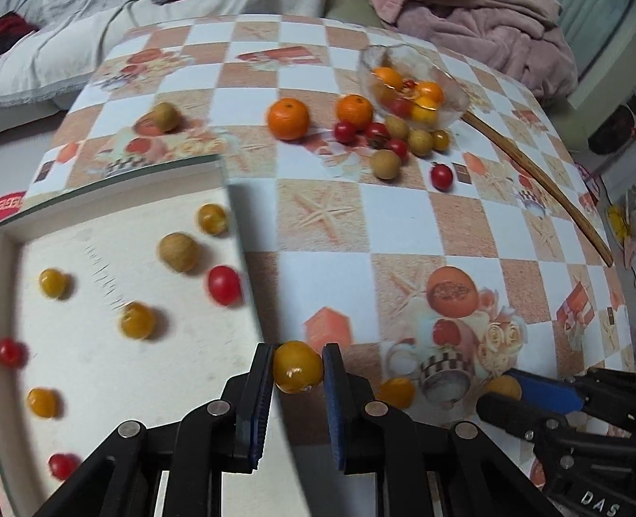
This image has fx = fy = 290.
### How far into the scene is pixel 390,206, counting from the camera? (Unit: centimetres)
23.5

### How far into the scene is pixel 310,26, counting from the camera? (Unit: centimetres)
34.3

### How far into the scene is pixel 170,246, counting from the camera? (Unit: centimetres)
16.1

